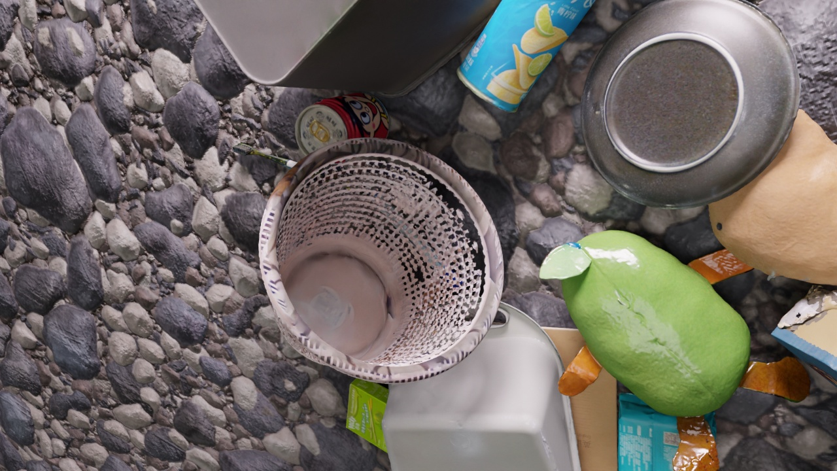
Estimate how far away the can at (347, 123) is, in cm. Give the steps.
Opposite edges: (294, 132), (387, 113)
Actual size ≈ 10.0 cm
Size in the image = √((387 − 294)² + (132 − 113)²) = 95 px
Focal length ≈ 600 px
Distance from the camera = focal length × actual size / size in the image = 600 × 10.0 / 95 = 63.2 cm
